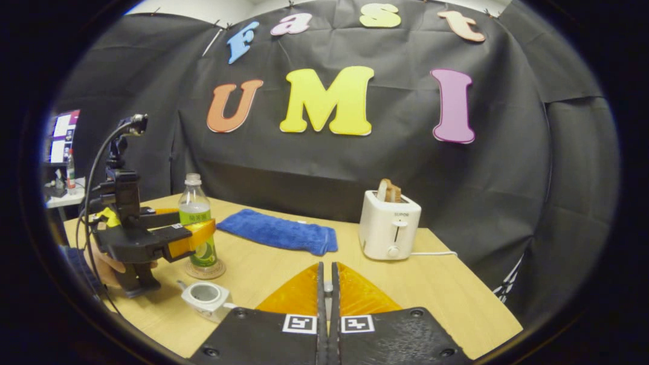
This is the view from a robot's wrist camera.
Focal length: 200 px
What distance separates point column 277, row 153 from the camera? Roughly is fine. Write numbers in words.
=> Seventy-six centimetres
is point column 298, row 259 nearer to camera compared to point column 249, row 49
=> Yes
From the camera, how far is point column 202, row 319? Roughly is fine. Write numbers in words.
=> Eighteen centimetres
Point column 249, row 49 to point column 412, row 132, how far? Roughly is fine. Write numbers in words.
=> Ninety-four centimetres
